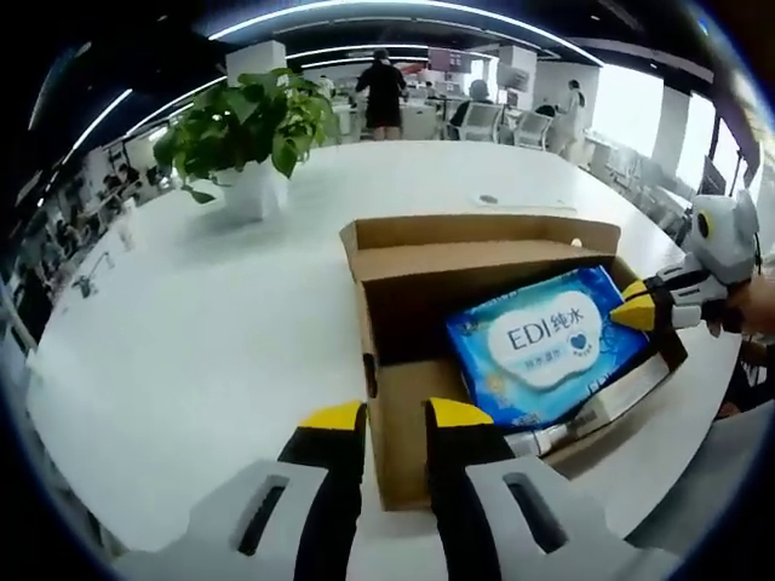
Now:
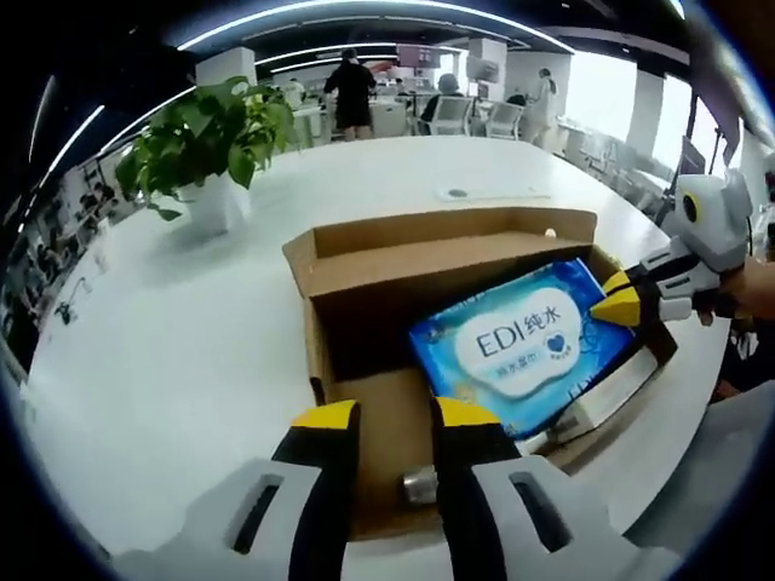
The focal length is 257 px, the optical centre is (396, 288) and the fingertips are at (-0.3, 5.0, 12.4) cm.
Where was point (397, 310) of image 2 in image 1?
[437, 302]
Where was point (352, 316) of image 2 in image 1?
[397, 304]
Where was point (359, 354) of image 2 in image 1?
[401, 340]
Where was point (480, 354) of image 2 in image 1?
[510, 346]
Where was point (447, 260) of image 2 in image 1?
[484, 259]
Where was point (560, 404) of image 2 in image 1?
[580, 398]
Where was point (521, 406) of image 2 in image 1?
[545, 397]
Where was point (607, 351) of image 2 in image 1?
[623, 352]
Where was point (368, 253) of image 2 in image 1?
[410, 248]
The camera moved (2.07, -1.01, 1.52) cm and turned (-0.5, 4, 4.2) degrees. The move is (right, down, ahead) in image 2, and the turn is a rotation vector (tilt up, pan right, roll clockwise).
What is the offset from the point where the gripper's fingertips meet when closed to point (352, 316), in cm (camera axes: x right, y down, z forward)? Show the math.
In image 1: (397, 304)
Lens distortion: small
Corrected for the turn = (397, 304) rotated by (0.5, -4, -4.2) degrees = (380, 302)
Parallax in x = 380 - 352 = 28 px
Pixels from centre = 380 - 396 = -16 px
Depth = (focal length * move right - pixels from centre * move ahead) / parallax = (257 * 2.07 - (-16) * 1.52) / 28 = (531.99 - (-24.32)) / 28 = 556.31 / 28 = 19.9 cm
Right of the camera = (x - centre x) * depth / focal length = (352 - 396) * 19.9 / 257 = -3.4 cm
Down from the camera = (y - centre y) * depth / focal length = (316 - 288) * 19.9 / 257 = 2.2 cm
Offset = (right, down, depth) - fingertips = (-3.4, 2.2, 19.9) - (-0.3, 5.0, 12.4) = (-3.1, -2.8, 7.5) cm
Between the fingers? no
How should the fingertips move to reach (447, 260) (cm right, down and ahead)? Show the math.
In image 1: (484, 259)
Lens distortion: too large to triangulate
Estimated depth ≈ 21.3 cm
Right of the camera = (x - centre x) * depth / focal length = (447 - 396) * 21.3 / 257 = 4.2 cm
Down from the camera = (y - centre y) * depth / focal length = (260 - 288) * 21.3 / 257 = -2.3 cm
Offset = (right, down, depth) - fingertips = (4.2, -2.3, 21.3) - (-0.3, 5.0, 12.4) = (4.5, -7.3, 8.9) cm
Between the fingers? no
